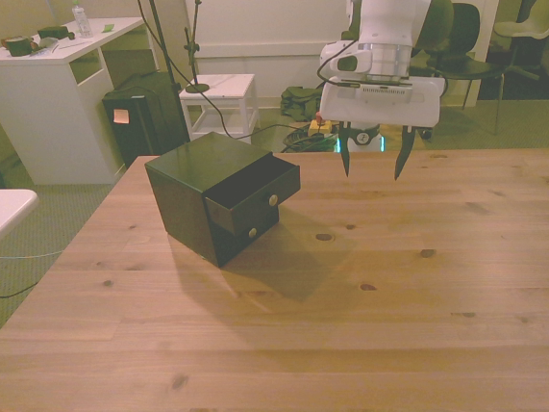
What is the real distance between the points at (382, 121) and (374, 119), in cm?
1.3
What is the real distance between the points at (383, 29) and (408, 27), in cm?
3.8
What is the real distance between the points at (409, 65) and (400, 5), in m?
0.088
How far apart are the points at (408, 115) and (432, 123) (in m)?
0.041
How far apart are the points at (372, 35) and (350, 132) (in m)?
0.157
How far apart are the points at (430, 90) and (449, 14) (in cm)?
14.7
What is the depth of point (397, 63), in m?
0.570
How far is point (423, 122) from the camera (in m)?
0.611
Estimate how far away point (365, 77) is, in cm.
60.5
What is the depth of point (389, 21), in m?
0.555
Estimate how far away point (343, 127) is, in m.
0.639
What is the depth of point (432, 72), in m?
0.600
